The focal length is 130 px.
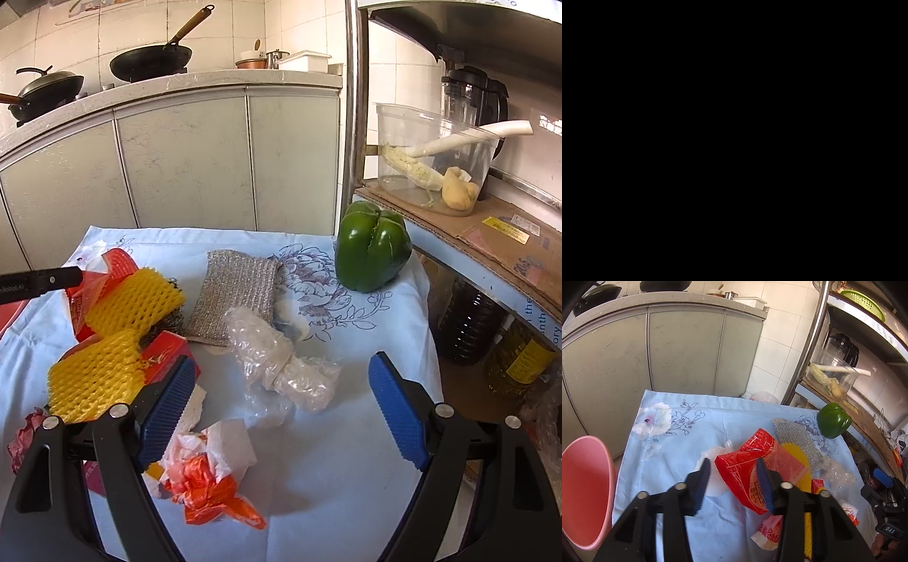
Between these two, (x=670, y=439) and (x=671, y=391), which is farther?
(x=671, y=391)

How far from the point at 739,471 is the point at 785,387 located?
3.037 feet

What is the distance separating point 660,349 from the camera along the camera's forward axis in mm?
428

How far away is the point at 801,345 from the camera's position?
663 mm

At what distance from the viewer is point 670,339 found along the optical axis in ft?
1.417

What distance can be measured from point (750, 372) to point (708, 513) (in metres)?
1.078

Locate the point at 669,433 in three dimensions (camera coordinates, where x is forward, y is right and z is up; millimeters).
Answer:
(214, -114, -10)

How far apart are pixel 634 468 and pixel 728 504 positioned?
146 mm

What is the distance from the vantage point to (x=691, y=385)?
0.695m

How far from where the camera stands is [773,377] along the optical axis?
931 mm

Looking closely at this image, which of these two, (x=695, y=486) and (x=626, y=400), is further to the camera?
(x=626, y=400)

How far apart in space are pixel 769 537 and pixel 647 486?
0.544 ft

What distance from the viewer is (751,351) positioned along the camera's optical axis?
0.876 metres

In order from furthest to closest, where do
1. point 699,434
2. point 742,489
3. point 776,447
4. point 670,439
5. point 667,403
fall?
point 667,403 > point 699,434 > point 670,439 > point 776,447 > point 742,489

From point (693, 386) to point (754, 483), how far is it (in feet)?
2.291

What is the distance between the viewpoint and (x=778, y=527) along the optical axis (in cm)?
10.7

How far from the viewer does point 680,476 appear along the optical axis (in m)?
0.169

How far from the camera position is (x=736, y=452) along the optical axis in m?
0.143

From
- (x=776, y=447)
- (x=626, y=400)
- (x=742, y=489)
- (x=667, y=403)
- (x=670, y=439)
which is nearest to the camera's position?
(x=742, y=489)

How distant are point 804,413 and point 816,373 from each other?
0.263 meters

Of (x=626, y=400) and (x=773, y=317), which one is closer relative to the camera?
(x=626, y=400)

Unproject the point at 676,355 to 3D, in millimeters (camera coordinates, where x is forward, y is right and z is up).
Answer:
(508, -266, 331)

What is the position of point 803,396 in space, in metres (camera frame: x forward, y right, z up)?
(0.457, 0.266, 0.118)
